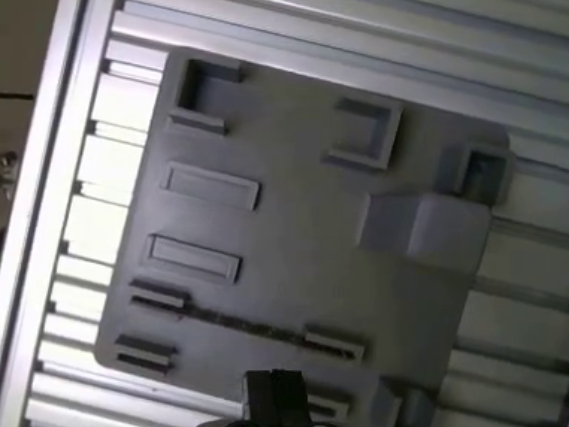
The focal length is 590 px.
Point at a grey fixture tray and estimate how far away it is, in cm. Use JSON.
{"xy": [308, 226], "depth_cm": 36.3}
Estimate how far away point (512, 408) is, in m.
0.374
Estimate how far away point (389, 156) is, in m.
0.328
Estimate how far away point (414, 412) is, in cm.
35.1
